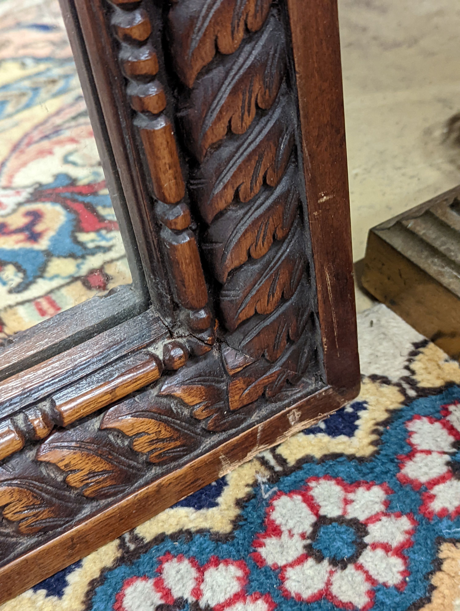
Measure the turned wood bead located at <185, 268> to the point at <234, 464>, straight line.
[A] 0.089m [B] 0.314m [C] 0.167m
A
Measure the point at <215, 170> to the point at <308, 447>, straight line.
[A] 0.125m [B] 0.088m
A
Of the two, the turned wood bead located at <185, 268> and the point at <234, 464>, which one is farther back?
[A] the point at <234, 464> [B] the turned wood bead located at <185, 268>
A
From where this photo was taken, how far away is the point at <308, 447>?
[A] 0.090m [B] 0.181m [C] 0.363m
C
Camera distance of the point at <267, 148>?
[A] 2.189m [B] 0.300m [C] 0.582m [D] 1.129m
B
